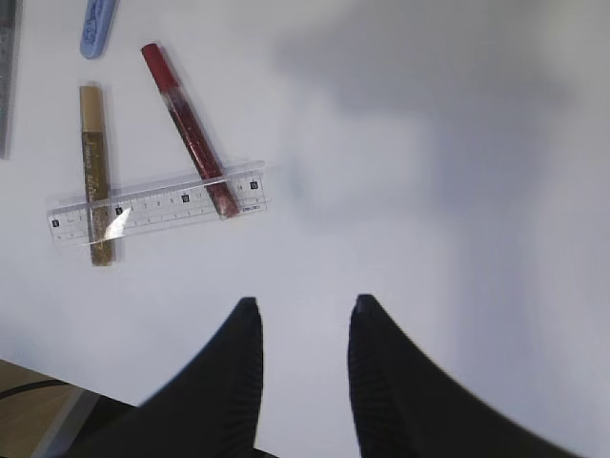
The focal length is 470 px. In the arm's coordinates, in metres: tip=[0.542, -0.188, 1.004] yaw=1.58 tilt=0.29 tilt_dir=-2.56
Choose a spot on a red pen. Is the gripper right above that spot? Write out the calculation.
Red pen: at (181, 112)
Going straight down, the gripper lands at: (344, 193)
Error right in the image ≈ -0.112 m
Error up in the image ≈ 0.055 m
Image right, in the arm's axes = (cos(yaw), sin(yaw)) = (cos(1.58), sin(1.58)) = (-0.009, 1.000)
Image up, in the arm's axes = (-sin(yaw), cos(yaw)) = (-1.000, -0.009)
Move = error right × image right + error up × image up = -0.112 × (-0.009, 1.000) + 0.055 × (-1.000, -0.009) = (-0.054, -0.112) m
Goal = tip + move = (0.542, -0.188) + (-0.054, -0.112) = (0.488, -0.300) m
Distance to move = √((-0.054)² + (-0.112)²) = 0.124 m
Lined up (within 0.02 m)? 0.124 ≥ 0.02, so no
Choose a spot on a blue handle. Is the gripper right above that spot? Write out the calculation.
Blue handle: at (98, 16)
Going straight down, the gripper lands at: (344, 193)
Error right in the image ≈ -0.173 m
Error up in the image ≈ 0.120 m
Image right, in the arm's axes = (cos(yaw), sin(yaw)) = (cos(1.58), sin(1.58)) = (-0.009, 1.000)
Image up, in the arm's axes = (-sin(yaw), cos(yaw)) = (-1.000, -0.009)
Move = error right × image right + error up × image up = -0.173 × (-0.009, 1.000) + 0.120 × (-1.000, -0.009) = (-0.118, -0.174) m
Goal = tip + move = (0.542, -0.188) + (-0.118, -0.174) = (0.424, -0.362) m
Distance to move = √((-0.118)² + (-0.174)²) = 0.210 m
Lined up (within 0.02 m)? 0.210 ≥ 0.02, so no
